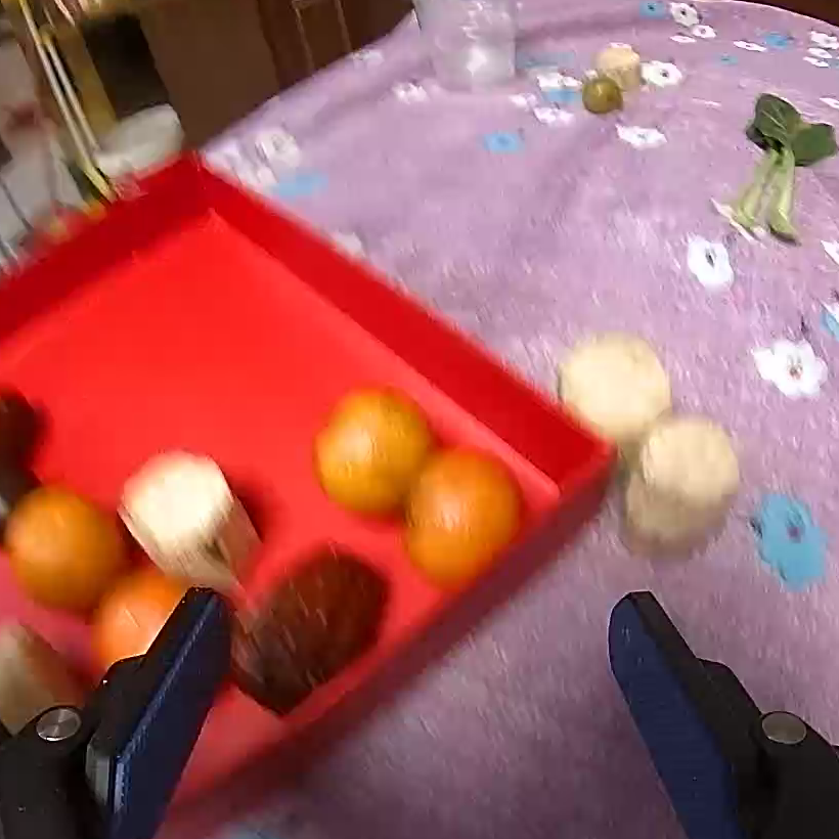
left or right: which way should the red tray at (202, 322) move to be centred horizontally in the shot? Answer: right
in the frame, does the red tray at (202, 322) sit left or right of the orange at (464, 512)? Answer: left
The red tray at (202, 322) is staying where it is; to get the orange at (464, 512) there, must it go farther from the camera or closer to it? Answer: farther
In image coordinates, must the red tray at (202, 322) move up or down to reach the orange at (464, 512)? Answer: down
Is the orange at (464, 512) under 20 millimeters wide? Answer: No.
